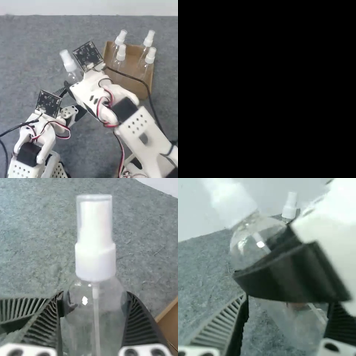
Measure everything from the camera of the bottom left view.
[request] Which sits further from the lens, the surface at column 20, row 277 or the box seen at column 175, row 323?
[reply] The surface at column 20, row 277 is farther.
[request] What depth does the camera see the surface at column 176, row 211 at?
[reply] It's about 372 millimeters away.
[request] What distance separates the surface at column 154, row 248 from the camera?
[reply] Approximately 330 millimeters.
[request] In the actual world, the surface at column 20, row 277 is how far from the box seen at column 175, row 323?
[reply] It's about 288 millimeters.
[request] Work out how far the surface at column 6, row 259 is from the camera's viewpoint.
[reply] It's roughly 354 millimeters from the lens.
